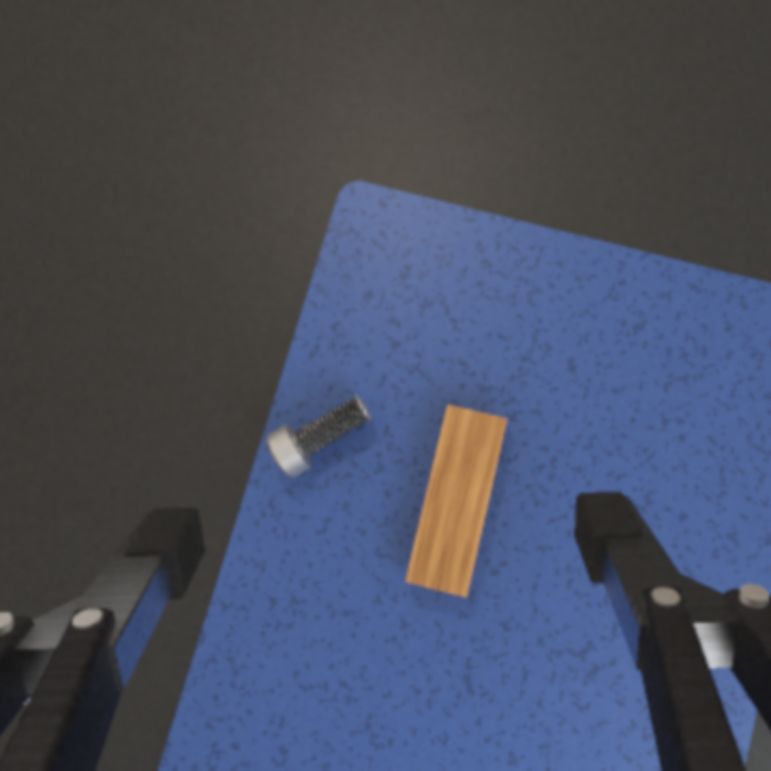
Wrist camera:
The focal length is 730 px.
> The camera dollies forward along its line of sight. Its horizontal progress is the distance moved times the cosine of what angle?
~79°
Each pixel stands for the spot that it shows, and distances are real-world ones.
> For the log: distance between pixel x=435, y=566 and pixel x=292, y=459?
~11 centimeters
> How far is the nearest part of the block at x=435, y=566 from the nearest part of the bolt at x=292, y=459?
~4 centimeters
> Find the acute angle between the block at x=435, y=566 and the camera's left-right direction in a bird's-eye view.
~76°
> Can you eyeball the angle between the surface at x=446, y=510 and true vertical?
~90°
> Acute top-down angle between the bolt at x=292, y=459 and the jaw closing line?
~28°
